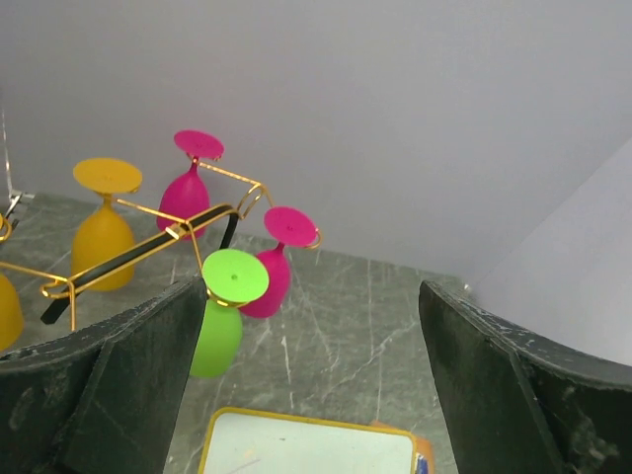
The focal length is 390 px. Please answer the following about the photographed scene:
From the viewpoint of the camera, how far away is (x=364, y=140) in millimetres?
787

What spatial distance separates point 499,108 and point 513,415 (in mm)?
819

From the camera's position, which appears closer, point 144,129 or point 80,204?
point 144,129

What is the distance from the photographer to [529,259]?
1026 millimetres

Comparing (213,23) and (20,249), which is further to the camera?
(20,249)

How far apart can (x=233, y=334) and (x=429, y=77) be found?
56.6cm

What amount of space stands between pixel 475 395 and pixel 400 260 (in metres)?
1.00

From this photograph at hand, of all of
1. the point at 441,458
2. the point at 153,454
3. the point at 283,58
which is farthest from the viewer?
the point at 441,458

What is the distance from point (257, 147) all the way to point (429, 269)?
63.0cm

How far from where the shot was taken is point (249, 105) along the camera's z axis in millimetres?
702

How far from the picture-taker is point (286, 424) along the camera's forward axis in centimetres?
49.5

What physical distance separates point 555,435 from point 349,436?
0.51 m

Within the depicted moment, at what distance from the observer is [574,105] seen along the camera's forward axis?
2.571ft

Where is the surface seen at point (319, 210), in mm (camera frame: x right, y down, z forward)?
(10, -67, 910)

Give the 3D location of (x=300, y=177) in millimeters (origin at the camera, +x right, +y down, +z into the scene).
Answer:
(-31, -134, 832)

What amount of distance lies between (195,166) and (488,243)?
0.83 meters

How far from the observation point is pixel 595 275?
33.83 inches

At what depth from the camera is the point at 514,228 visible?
3.402 ft

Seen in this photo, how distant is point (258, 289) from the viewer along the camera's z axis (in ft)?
1.40

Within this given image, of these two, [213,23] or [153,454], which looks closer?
[153,454]

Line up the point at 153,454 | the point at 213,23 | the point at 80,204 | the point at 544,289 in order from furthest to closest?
the point at 544,289 → the point at 80,204 → the point at 213,23 → the point at 153,454

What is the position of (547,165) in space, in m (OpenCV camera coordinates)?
(0.540, -0.172, 0.889)

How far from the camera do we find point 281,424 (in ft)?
1.62
